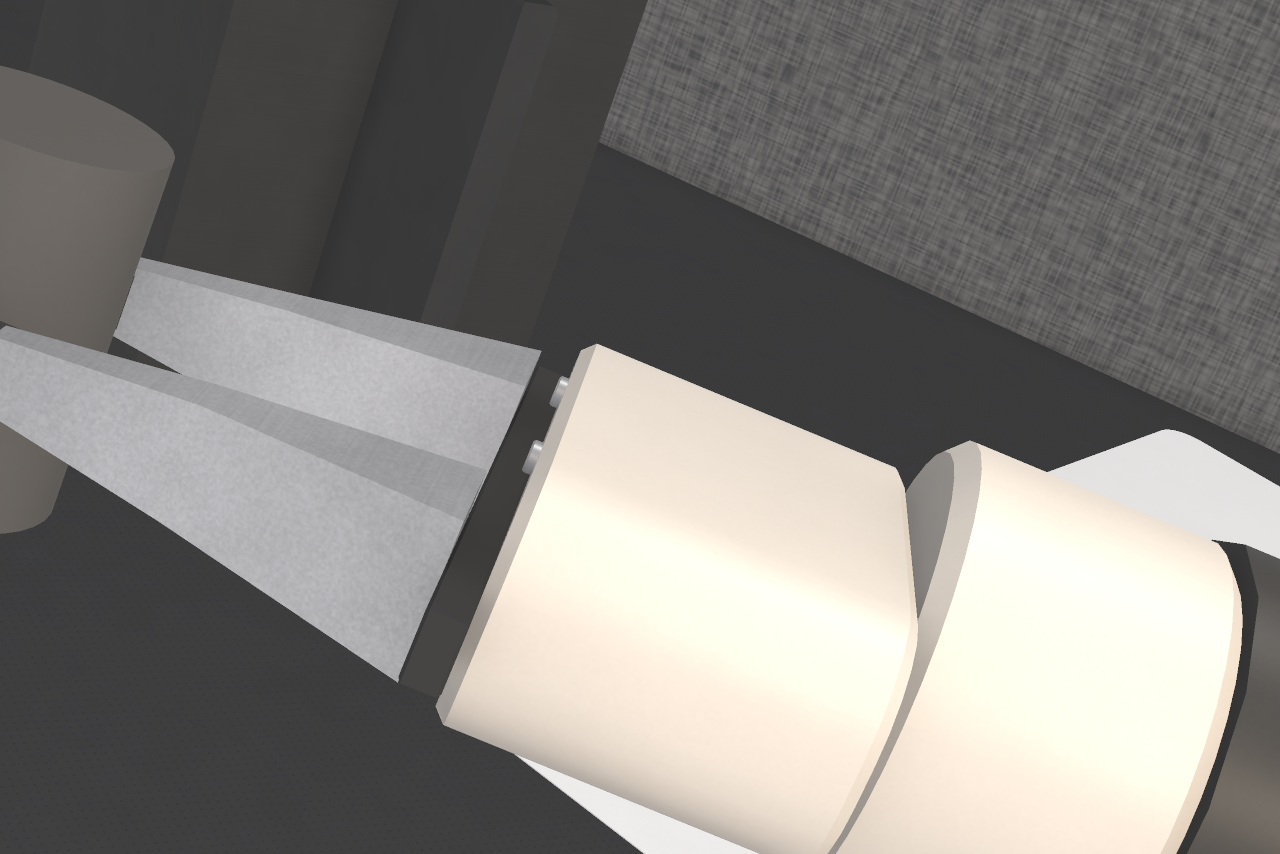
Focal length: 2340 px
Operator: Does pixel (x=792, y=245) fall at a range of less than 2 meters from the camera?
Robot: No.
Operator: Along the viewing direction, how far away is pixel (x=644, y=422), in metres?
Robot: 0.35
Operator: please estimate depth for pixel (x=913, y=522)
Report lengths in metres.
Robot: 0.36
